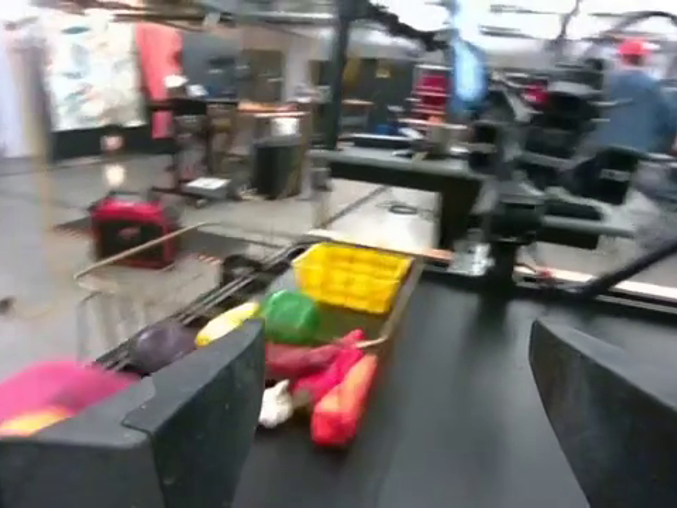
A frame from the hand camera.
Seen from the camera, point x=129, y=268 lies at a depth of 286 cm.
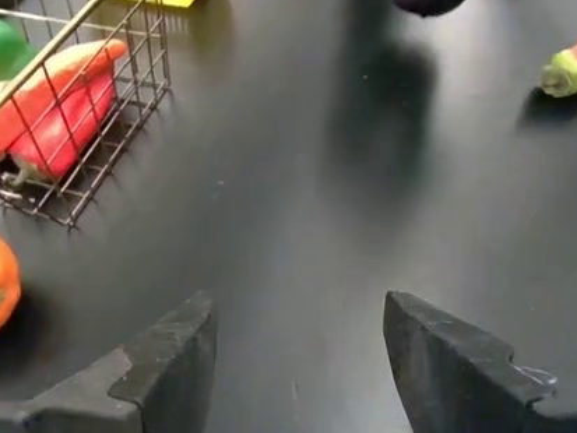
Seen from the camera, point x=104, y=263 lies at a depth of 29 cm.
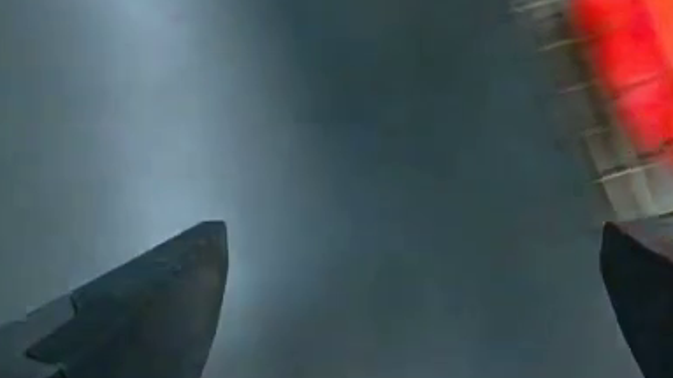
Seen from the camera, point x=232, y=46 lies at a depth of 29 cm.
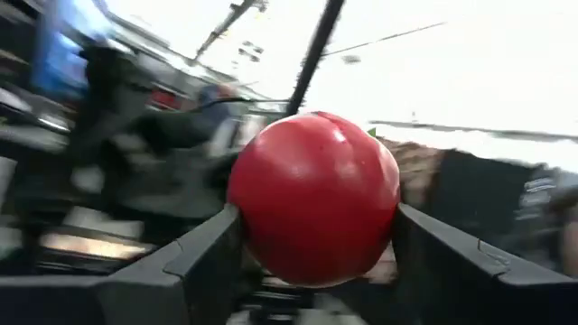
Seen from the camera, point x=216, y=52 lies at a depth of 367 cm.
